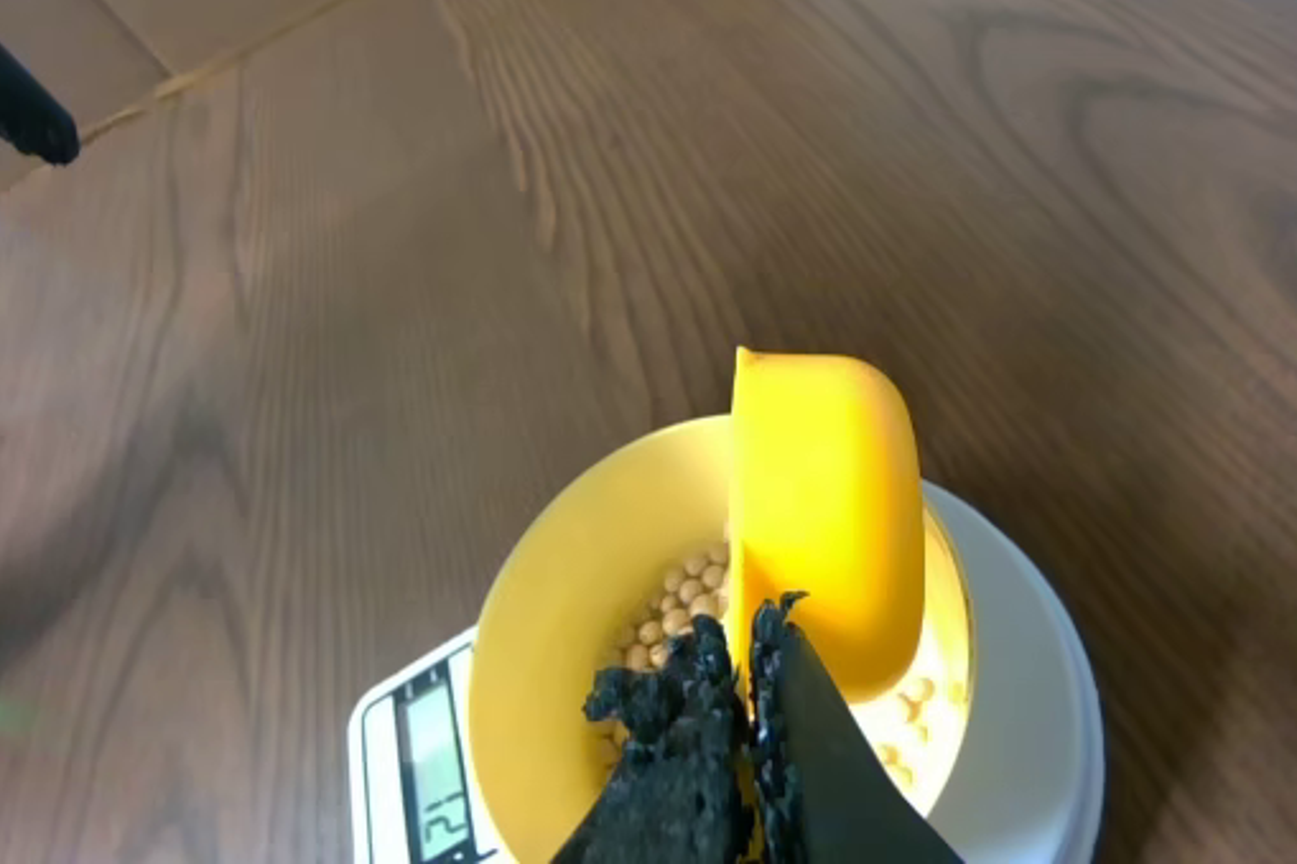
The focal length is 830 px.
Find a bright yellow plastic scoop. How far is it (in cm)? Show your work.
Location: (829, 477)
Opposite edges: (732, 524), (920, 529)
Size in pixels = sqrt((920 - 732)**2 + (529 - 524)**2) = 188 px
Real size ~ 3.0 cm
Depth = focal length * real size / size in pixels = 830 * 3.0 / 188 = 13.2 cm
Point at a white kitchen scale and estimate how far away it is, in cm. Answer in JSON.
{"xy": [1015, 814], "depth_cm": 18.3}
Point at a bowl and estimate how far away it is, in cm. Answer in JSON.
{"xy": [640, 511], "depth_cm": 23.1}
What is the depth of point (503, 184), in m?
0.480
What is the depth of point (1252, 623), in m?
0.225
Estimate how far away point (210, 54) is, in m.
0.753
